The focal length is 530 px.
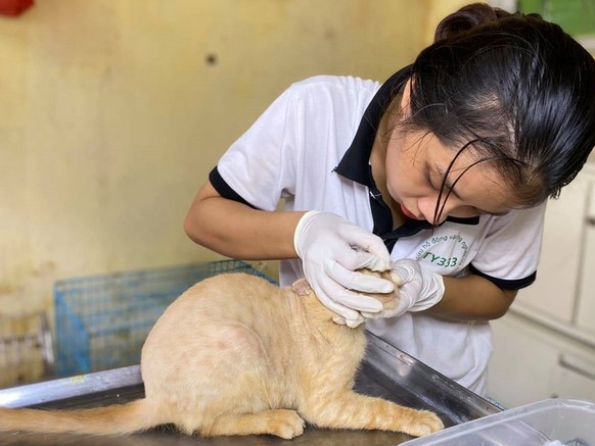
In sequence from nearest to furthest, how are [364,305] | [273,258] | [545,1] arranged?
[364,305], [273,258], [545,1]

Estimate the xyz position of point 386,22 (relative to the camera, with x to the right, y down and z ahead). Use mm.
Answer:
(204, -456, 1187)

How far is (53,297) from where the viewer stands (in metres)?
1.78

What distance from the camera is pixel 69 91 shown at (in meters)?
1.70

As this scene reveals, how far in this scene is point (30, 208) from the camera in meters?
1.66

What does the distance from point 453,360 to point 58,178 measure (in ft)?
4.32

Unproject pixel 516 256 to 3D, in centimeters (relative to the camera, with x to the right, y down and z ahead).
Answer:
(45, 7, 107)

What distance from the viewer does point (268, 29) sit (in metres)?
1.72

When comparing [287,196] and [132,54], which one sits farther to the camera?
[132,54]

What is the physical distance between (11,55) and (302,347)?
1357mm

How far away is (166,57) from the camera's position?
1.81 m

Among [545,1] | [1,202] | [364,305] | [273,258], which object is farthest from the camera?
[545,1]

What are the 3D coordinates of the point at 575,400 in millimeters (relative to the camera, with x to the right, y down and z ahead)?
(398, 255, 735)

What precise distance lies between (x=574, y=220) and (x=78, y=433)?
160 centimetres

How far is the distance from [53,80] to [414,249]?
1.29m

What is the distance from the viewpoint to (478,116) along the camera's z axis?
690 millimetres

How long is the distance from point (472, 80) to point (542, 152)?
5.2 inches

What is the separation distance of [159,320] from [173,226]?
90 centimetres

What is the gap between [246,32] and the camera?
1788mm

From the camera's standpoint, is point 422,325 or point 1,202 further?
point 1,202

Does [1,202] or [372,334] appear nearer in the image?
[372,334]

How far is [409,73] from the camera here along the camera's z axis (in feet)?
2.90

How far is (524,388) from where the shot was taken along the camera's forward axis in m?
1.96
